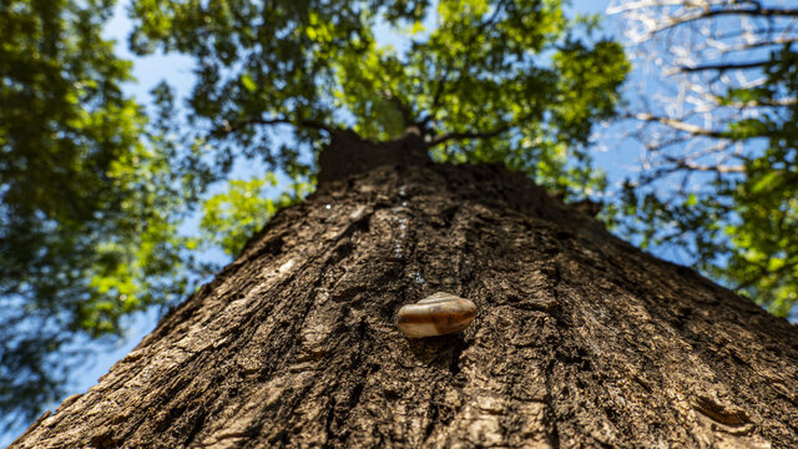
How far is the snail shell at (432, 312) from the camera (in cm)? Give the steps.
Endpoints: (396, 324), (477, 307)
Real span ≈ 2.4 cm
Apparent span = sqrt((477 - 396)^2 + (324 - 307)^2) = 83 px
Focal length ≈ 540 px
Distance = focal length * real span / apparent span = 540 * 2.4 / 83 = 15.6 cm
